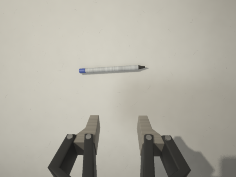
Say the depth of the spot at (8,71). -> approx. 10.2in
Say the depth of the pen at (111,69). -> approx. 9.1in
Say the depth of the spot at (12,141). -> approx. 11.1in
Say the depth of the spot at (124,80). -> approx. 9.5in
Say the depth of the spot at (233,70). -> approx. 8.7in
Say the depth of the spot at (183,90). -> approx. 9.2in
